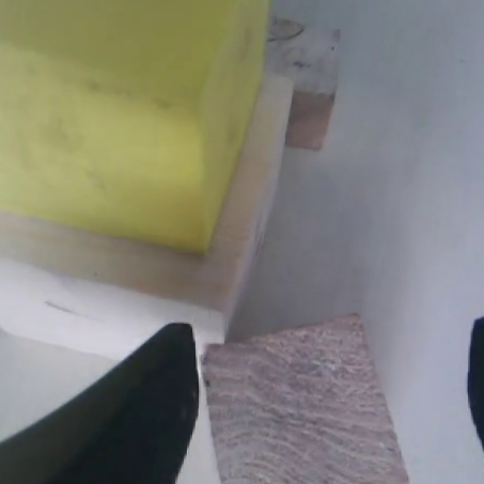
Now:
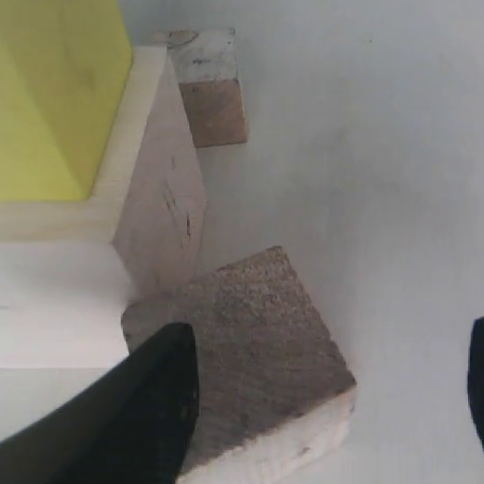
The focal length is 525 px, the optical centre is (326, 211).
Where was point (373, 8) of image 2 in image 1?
[471, 23]
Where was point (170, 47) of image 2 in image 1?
[274, 41]
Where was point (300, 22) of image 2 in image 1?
[395, 22]
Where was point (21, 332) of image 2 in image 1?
[93, 334]
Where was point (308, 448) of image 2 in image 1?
out of view
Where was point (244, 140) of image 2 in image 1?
[319, 147]
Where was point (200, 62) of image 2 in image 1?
[300, 66]
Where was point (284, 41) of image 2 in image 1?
[375, 39]
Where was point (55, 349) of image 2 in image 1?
[115, 349]
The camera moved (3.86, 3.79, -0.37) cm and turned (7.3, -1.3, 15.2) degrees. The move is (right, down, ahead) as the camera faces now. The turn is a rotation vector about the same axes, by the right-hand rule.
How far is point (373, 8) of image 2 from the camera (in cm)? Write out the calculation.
Same point in image 1: (471, 23)
Lens distortion: small
With the camera's turn undone = (471, 23) rotated by (-7.3, 1.3, -15.2) degrees = (434, 63)
Shift in x = 434 - 373 = 61 px
Pixels from centre = 434 - 326 = 108 px
Depth = (focal length * move right - pixels from centre * move ahead) / shift = (525 * 3.86 - 108 * (-0.37)) / 61 = (2026.5 - (-39.96)) / 61 = 2066.46 / 61 = 33.9 cm
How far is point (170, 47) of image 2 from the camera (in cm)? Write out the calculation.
Same point in image 1: (274, 41)
Lens distortion: small
With the camera's turn undone = (274, 41) rotated by (-7.3, 1.3, -15.2) degrees = (255, 129)
Shift in x = 255 - 170 = 85 px
Pixels from centre = 255 - 326 = -71 px
Depth = (focal length * move right - pixels from centre * move ahead) / shift = (525 * 3.86 - (-71) * (-0.37)) / 85 = (2026.5 - 26.27) / 85 = 2000.23 / 85 = 23.5 cm
